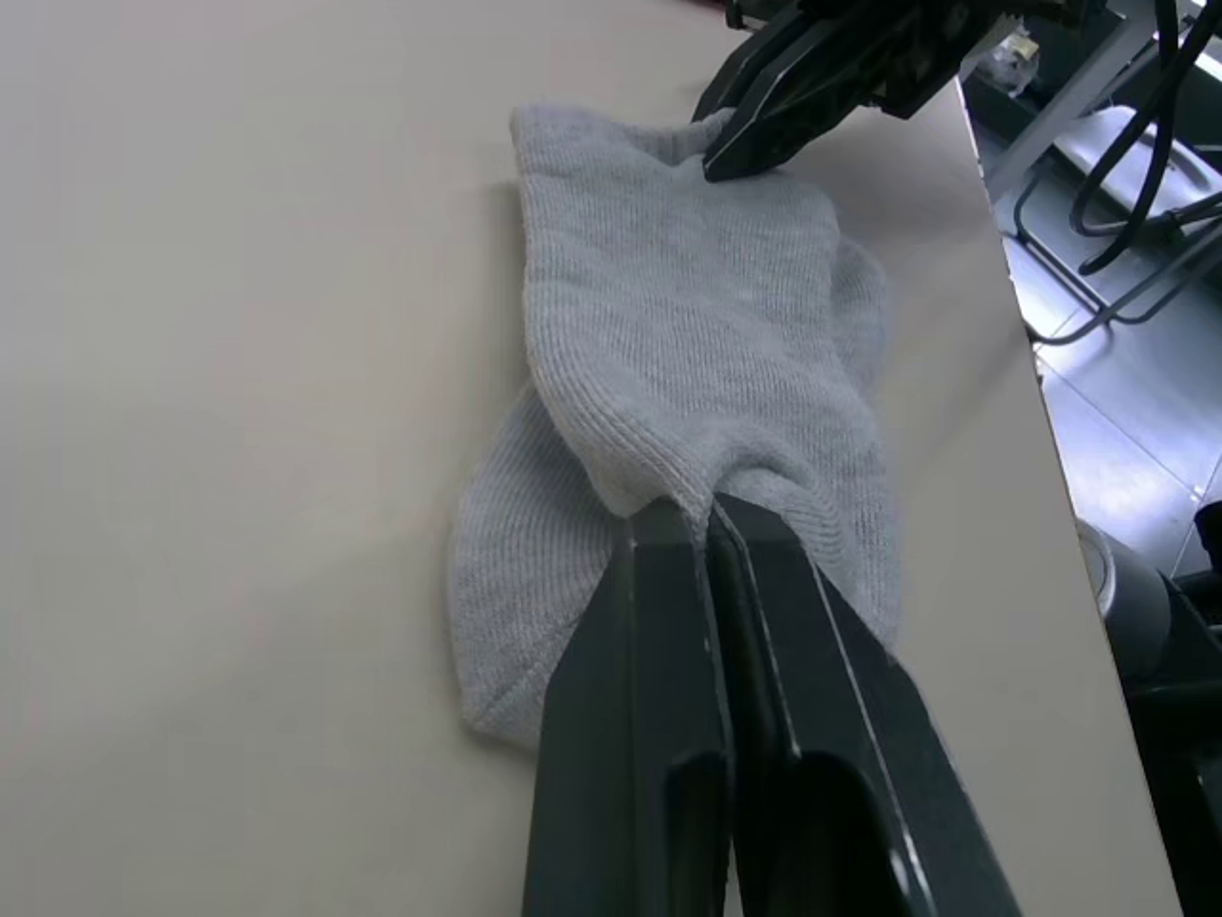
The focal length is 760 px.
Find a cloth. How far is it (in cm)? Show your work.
Pixel: (707, 319)
Endpoints: (505, 426), (875, 426)
Apparent size = 875 - 505 = 370 px
Physical size: about 7.5 cm
Distance = focal length * physical size / apparent size = 760 * 7.5 / 370 = 15.4 cm
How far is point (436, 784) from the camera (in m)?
0.110
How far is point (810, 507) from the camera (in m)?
0.119
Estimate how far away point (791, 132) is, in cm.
22.2
